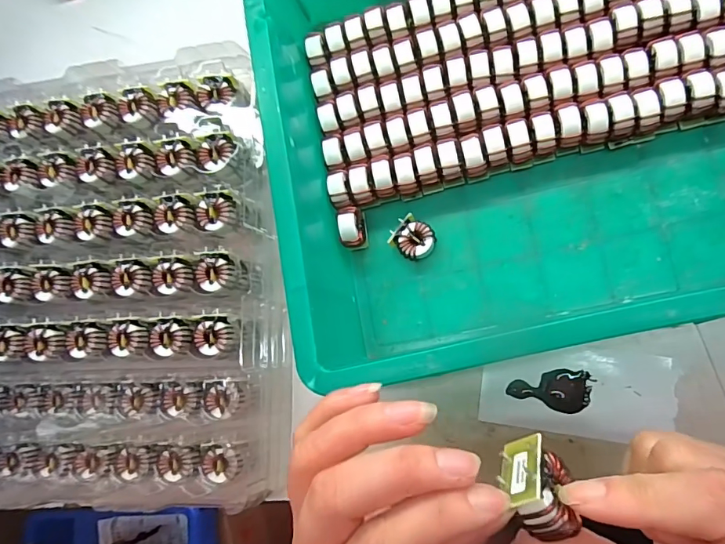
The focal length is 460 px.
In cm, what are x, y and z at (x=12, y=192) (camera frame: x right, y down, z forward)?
(-25.4, -5.7, 36.9)

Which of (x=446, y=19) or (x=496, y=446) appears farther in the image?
(x=446, y=19)

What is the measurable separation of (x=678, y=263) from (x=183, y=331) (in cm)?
31.5

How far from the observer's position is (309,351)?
0.243 meters

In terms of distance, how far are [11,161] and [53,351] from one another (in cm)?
15.3

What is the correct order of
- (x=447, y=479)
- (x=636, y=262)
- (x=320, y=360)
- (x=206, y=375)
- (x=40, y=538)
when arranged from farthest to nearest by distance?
(x=40, y=538) → (x=206, y=375) → (x=636, y=262) → (x=320, y=360) → (x=447, y=479)

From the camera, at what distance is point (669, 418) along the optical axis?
25.3cm

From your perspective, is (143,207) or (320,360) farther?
(143,207)

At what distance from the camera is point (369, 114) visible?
0.317m

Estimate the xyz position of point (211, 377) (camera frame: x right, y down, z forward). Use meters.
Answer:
(-0.098, 0.070, 0.310)

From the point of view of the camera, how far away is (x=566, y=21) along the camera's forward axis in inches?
11.39

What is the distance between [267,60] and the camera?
0.925 ft

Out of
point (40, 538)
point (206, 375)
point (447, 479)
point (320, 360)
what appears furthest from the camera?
point (40, 538)

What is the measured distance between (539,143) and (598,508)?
0.722ft

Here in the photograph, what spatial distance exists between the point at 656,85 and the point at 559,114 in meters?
0.058

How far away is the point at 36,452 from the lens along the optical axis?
1.119ft

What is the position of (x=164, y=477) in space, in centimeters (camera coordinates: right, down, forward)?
(-12.6, 13.4, 30.3)

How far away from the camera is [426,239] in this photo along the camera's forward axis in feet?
0.988

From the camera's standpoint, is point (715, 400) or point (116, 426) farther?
point (116, 426)

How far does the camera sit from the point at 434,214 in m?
0.315

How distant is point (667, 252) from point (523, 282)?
0.290 ft

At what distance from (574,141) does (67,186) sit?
0.351 metres

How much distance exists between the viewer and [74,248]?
0.345 metres
